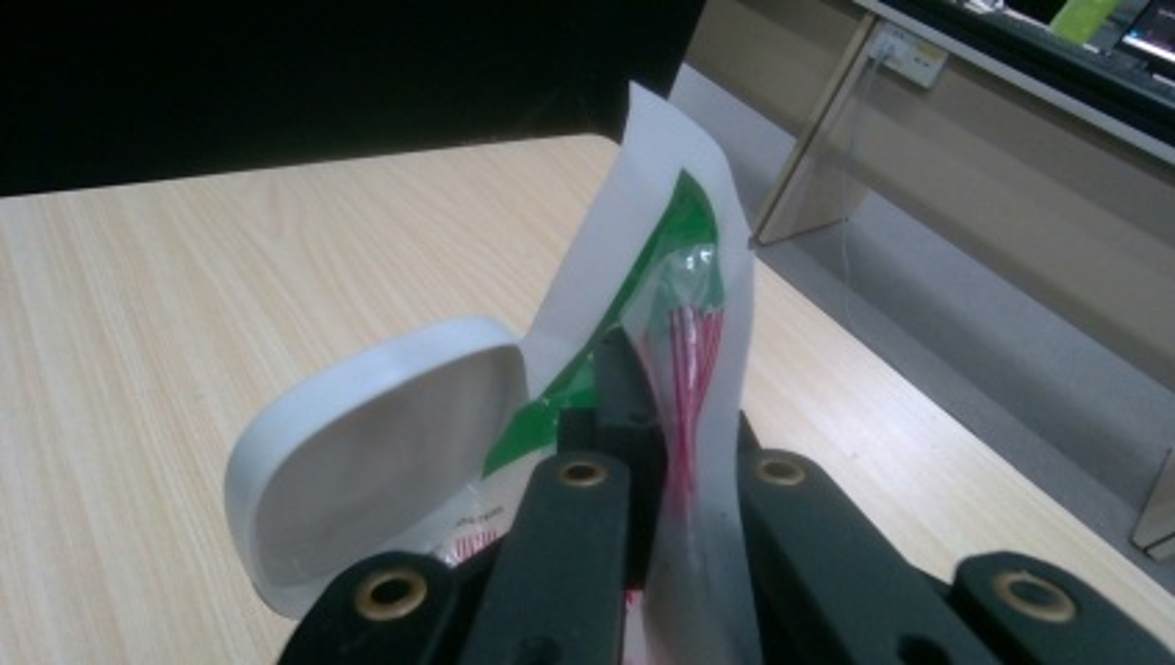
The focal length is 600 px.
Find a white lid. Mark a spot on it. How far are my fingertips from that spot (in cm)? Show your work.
Where the fingertips would meet: at (634, 367), depth ≈ 11.2 cm
White lid: at (364, 447), depth ≈ 12.6 cm
Ahead = object depth − fingertip depth = 12.6 − 11.2 = 1.4 cm
Right of the fingertips ≈ -5.5 cm
Down from the fingertips ≈ 1.8 cm
Distance = √(ahead² + right² + down²) = √(1.4² + (-5.5)² + 1.8²) = 6.0 cm
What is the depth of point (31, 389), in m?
0.286
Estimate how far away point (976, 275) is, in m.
2.073
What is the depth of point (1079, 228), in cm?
126.5
